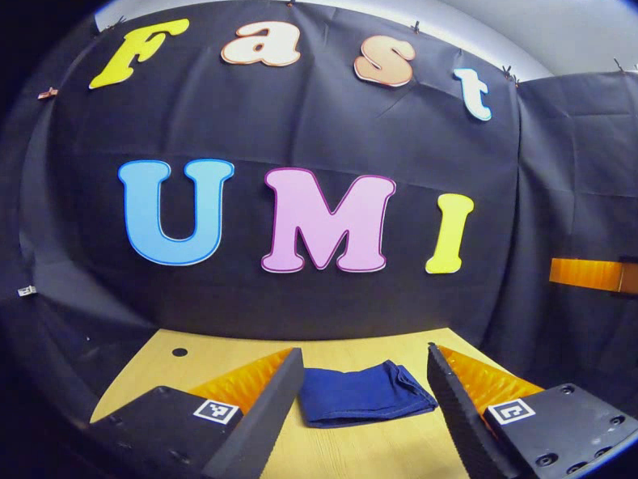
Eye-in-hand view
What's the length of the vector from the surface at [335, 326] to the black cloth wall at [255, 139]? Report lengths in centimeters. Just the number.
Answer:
70
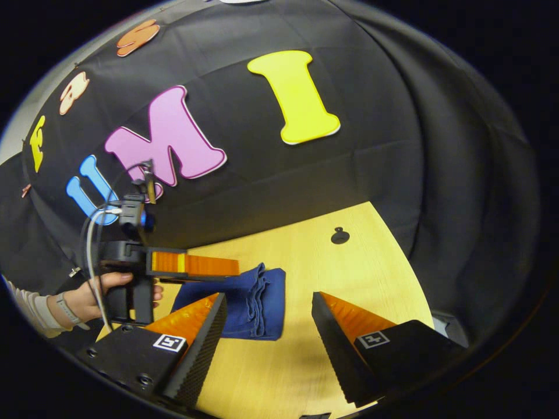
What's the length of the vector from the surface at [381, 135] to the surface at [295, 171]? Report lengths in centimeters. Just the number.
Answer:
30
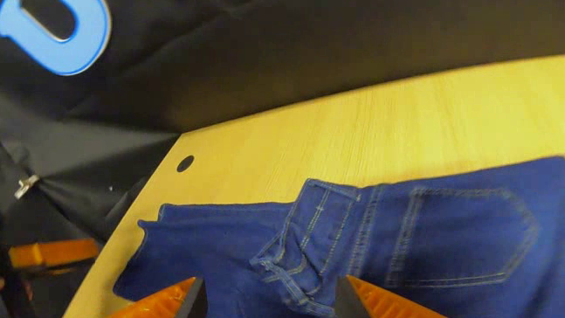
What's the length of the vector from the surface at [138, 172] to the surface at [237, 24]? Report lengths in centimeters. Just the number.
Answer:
62
